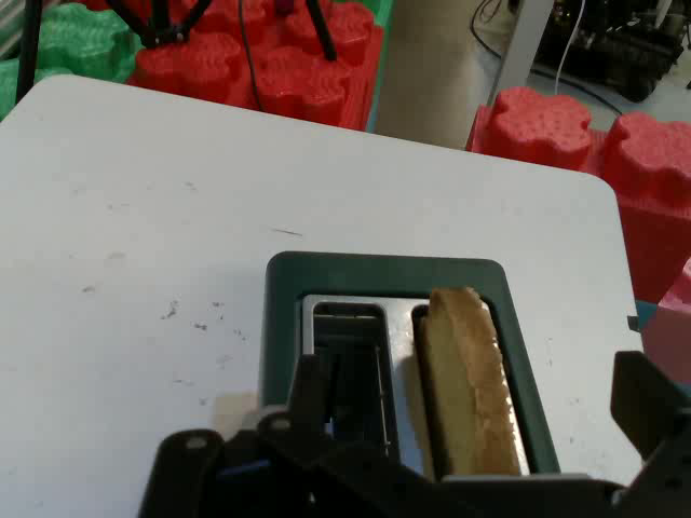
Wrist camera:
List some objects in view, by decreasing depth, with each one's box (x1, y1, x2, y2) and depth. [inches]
- red plastic block: [128, 0, 383, 130]; 33.0 in
- green plastic block: [37, 3, 138, 82]; 32.6 in
- black tripod: [16, 0, 337, 103]; 32.1 in
- red plastic block: [483, 87, 592, 169]; 31.7 in
- green plastic block: [0, 59, 71, 120]; 31.0 in
- red plastic block: [466, 88, 691, 303]; 30.9 in
- bread slice: [418, 288, 520, 478]; 9.4 in

